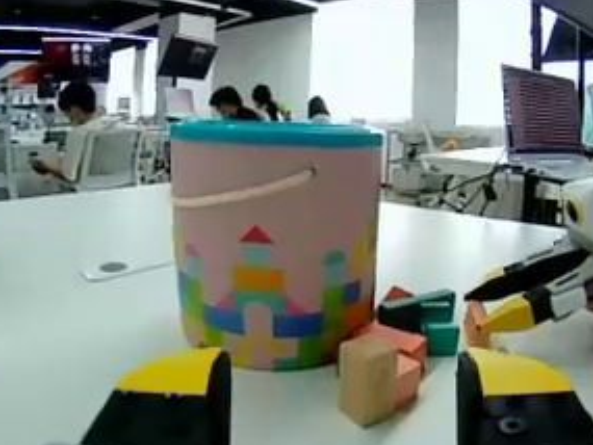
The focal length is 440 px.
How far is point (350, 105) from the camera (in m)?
5.641
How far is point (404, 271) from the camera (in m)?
0.595
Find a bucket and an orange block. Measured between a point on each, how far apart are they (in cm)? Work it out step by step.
Bucket: pixel (273, 198), depth ≈ 32.1 cm
Orange block: pixel (417, 344), depth ≈ 33.7 cm
Offset across the image ≈ 16.8 cm
Depth offset = 33.7 - 32.1 = 1.6 cm
Total distance = sqrt(offset across the image^2 + depth offset^2) = sqrt(16.8^2 + 1.6^2) = 16.9 cm
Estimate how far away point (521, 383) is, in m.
0.088
